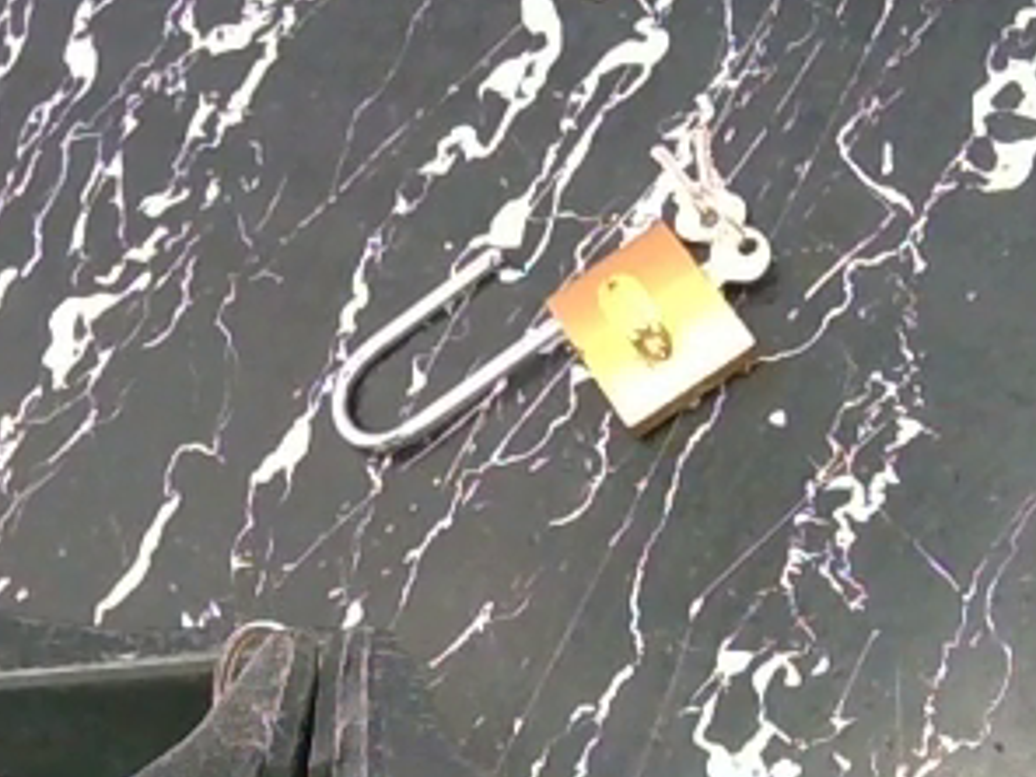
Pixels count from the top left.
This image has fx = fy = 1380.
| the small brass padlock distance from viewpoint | 417 mm |
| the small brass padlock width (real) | 46 mm |
